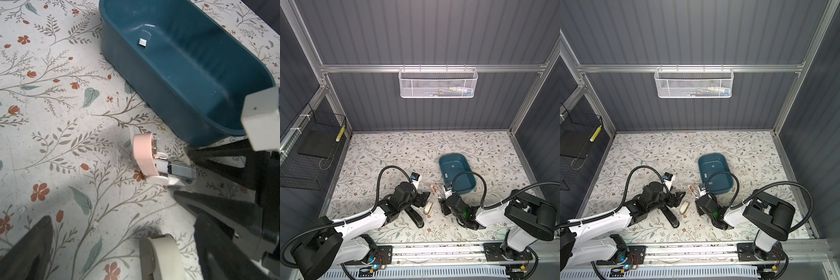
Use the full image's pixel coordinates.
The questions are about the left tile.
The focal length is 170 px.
Input: Report the horizontal and vertical correction that brings the gripper in line with the cream stapler at <162, 254>.
Output: Centering the claw on the cream stapler at <162, 254> means moving it 1.3in to the right and 2.6in down.
Input: Forward distance along the tool axis, fingertips to the cream stapler at <162, 254>?
Output: In the gripper's forward direction, the gap from the tips to the cream stapler at <162, 254> measures 0.9in.
